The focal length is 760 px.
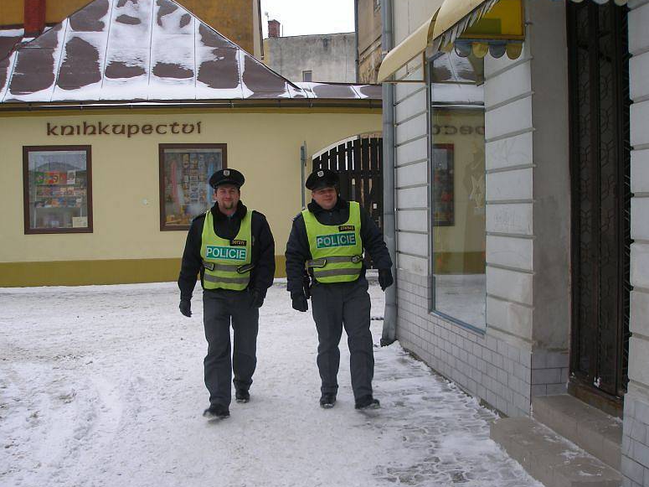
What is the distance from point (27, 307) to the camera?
38.3ft

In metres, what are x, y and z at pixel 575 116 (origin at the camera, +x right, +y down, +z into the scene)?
(1.54, -0.78, 4.66)

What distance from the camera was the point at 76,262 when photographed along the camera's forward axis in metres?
13.8

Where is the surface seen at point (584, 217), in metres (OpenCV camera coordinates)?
(1.59, -0.16, 4.63)

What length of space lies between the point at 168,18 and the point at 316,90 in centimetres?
382

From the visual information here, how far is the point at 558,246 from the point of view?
4718mm

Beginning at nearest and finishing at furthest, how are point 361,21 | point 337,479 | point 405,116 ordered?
point 337,479 < point 405,116 < point 361,21

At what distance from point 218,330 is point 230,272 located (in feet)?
1.40

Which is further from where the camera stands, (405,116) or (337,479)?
(405,116)

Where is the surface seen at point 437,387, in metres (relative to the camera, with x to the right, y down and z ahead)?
(0.91, 1.16, 6.10)

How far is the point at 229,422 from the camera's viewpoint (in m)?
5.33

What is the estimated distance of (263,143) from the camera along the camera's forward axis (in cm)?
1401

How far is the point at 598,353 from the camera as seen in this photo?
14.6ft

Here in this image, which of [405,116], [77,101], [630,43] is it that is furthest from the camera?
[77,101]

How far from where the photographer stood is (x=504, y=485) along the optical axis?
402 cm

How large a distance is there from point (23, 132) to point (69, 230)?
1957mm

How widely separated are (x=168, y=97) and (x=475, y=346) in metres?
9.43

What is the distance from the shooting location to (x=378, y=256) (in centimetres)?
548

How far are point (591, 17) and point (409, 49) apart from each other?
3.80 feet

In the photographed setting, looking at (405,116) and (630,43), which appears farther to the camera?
(405,116)

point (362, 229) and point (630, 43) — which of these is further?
point (362, 229)

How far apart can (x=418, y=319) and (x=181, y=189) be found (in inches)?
311

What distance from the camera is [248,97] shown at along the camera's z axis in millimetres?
13615
